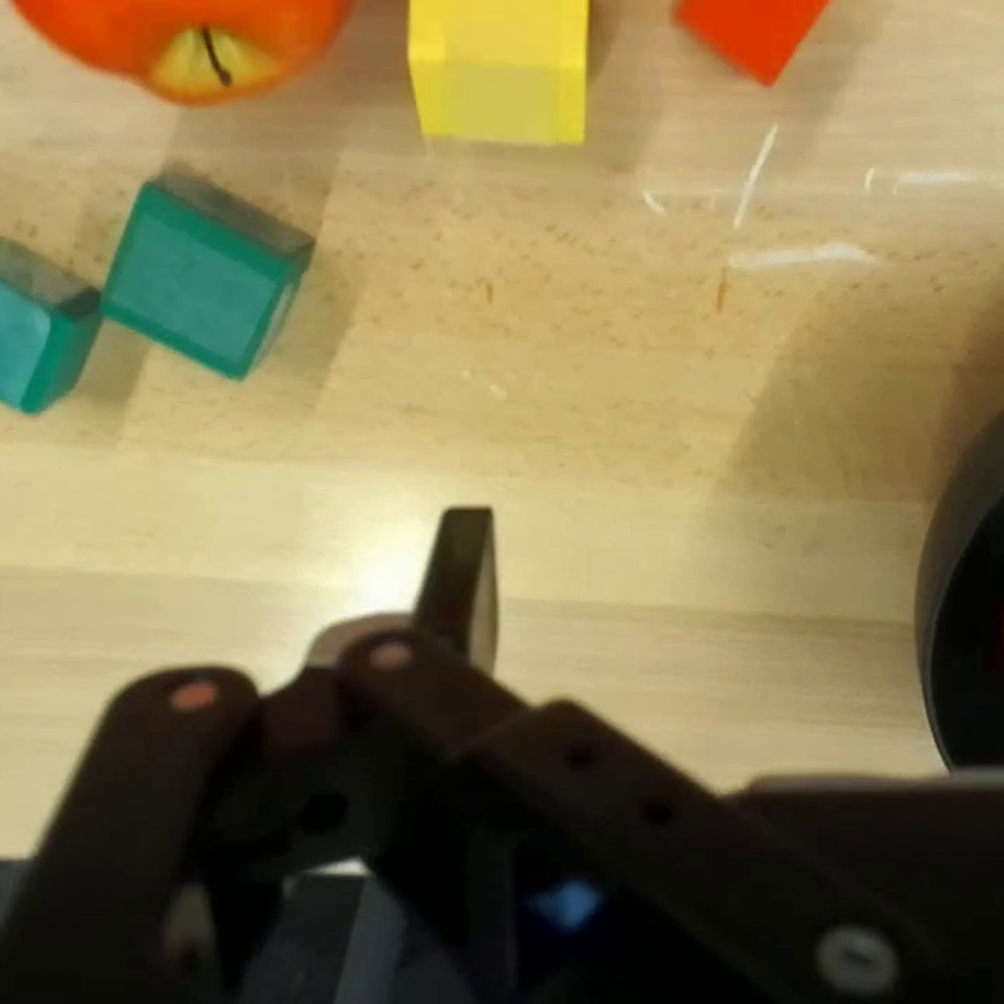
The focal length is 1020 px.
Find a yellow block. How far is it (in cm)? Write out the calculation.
Location: (495, 50)
Edges: (412, 72), (586, 72)
Apparent size = 586 - 412 = 174 px
Real size ~ 4.0 cm
Distance = focal length * real size / apparent size = 1020 * 4.0 / 174 = 23.4 cm
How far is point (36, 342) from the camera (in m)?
0.27
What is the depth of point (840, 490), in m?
0.32
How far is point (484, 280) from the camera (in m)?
0.29
